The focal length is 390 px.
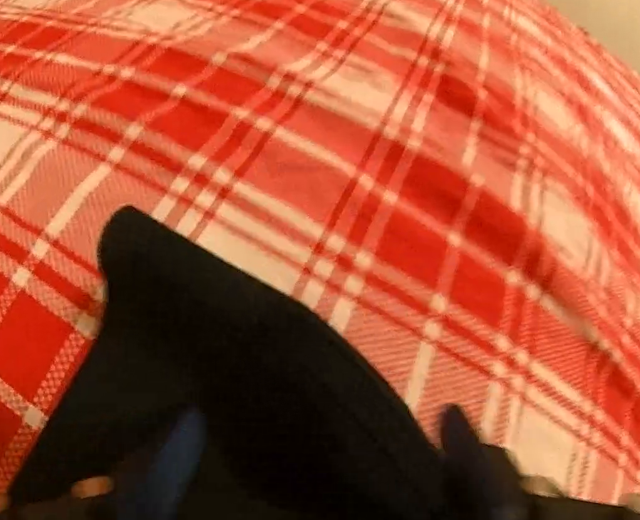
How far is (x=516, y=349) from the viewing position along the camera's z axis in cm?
16.4

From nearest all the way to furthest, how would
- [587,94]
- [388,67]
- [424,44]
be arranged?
[388,67], [424,44], [587,94]

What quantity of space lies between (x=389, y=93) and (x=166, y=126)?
5.54 inches

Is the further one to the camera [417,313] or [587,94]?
[587,94]

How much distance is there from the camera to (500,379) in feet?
0.503

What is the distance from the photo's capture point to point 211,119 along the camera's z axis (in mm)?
177

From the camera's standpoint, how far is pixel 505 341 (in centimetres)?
16.4

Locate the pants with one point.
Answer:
[233,333]

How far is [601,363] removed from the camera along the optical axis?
0.178m

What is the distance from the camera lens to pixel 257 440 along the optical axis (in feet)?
0.372

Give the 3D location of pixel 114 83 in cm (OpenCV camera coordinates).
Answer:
(-11.2, -10.2, 17.5)

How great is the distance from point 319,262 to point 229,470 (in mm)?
87

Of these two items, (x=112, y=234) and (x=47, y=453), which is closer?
(x=47, y=453)

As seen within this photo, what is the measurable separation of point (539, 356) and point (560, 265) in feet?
0.203

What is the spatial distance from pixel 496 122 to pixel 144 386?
27.5 centimetres

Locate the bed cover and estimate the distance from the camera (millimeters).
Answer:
[327, 101], 208 millimeters

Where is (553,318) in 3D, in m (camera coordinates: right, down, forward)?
(0.127, 0.028, 0.179)

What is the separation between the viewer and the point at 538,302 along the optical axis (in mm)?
181

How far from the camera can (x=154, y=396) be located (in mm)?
114
